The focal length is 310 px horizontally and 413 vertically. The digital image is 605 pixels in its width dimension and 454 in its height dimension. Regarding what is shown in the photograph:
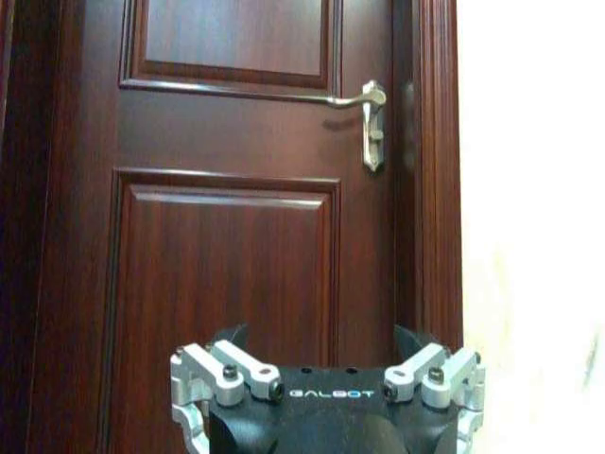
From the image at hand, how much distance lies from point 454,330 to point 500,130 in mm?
293

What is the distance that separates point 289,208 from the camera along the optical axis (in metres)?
0.626

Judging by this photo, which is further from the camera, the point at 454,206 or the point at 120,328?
the point at 120,328

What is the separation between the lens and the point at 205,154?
2.021ft

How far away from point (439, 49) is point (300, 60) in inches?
10.65

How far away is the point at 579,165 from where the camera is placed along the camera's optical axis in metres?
0.581

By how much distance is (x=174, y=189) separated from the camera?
1.987ft

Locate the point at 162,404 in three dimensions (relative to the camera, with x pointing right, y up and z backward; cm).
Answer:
(-27.2, -24.5, -57.4)

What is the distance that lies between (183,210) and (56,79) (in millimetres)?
293

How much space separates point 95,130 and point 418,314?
2.160ft

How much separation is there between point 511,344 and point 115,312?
0.719 metres

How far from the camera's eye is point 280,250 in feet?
2.026

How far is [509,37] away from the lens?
58.7 cm

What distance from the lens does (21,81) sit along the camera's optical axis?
505 millimetres

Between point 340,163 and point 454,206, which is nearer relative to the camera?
point 454,206

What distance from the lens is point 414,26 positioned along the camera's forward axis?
59.3 centimetres

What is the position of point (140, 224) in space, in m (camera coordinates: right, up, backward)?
(-0.322, 0.007, -0.594)

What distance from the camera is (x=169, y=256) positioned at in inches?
23.45

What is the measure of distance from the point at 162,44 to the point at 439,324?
66.1 cm

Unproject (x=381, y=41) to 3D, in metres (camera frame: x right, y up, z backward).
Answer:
(0.160, 0.305, -0.669)
